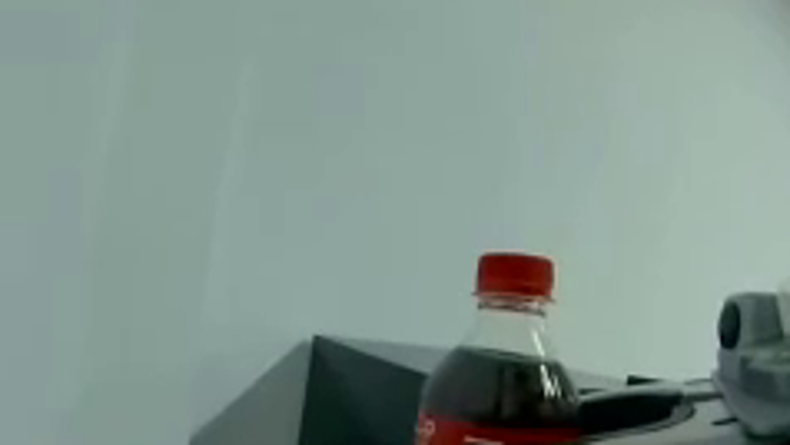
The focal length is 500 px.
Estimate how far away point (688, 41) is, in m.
1.072
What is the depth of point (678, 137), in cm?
104.3
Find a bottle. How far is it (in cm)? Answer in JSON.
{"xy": [499, 390], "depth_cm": 16.6}
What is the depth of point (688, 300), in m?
1.062
